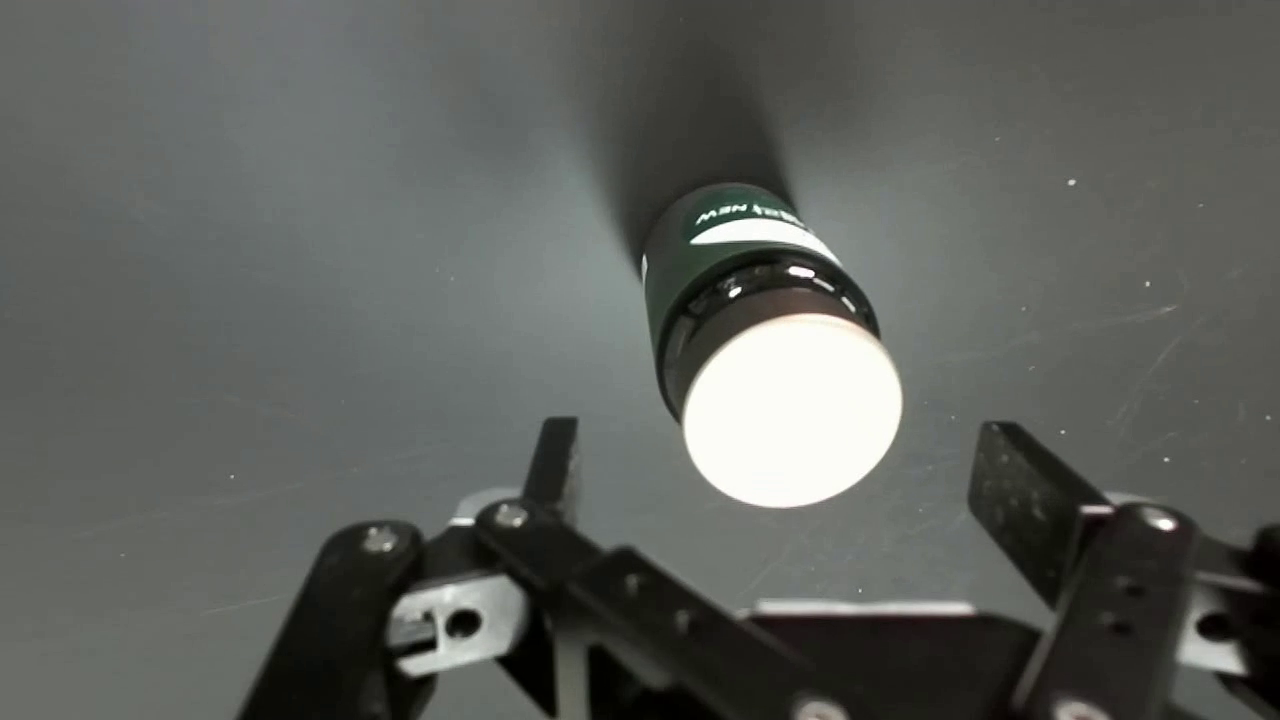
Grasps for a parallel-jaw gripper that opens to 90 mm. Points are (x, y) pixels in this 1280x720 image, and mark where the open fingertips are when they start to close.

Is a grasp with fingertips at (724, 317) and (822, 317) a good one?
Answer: No

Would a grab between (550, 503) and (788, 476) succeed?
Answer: No

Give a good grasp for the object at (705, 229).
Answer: [[630, 414], [907, 290]]

